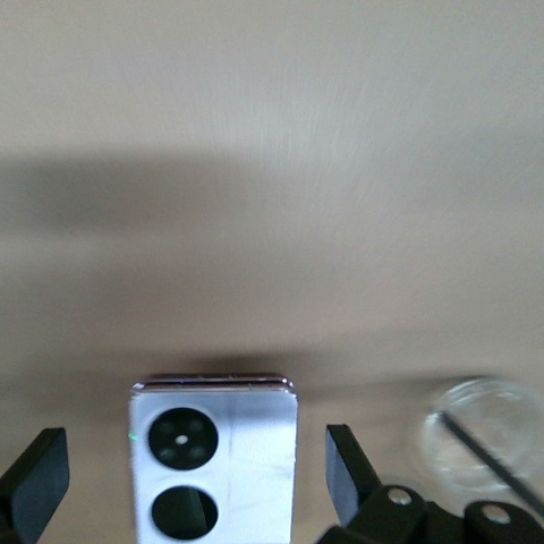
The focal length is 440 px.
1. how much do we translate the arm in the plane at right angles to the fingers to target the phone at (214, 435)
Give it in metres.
Right 0.006 metres, down 0.022 metres
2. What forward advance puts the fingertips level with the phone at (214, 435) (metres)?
0.041 metres
